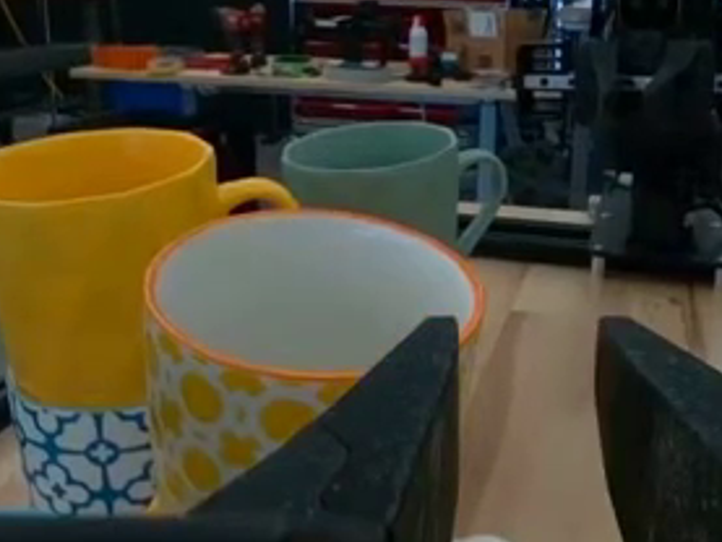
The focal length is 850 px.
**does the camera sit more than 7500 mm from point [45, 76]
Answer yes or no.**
no

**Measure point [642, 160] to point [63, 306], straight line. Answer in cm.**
Straight line: 56.3 cm.

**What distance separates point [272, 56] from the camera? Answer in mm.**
The camera is 3608 mm from point [272, 56].

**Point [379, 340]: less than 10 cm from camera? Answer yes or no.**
no

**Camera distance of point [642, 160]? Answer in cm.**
About 72.5 cm from the camera.

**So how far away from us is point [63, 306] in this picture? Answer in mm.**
The camera is 296 mm from point [63, 306].

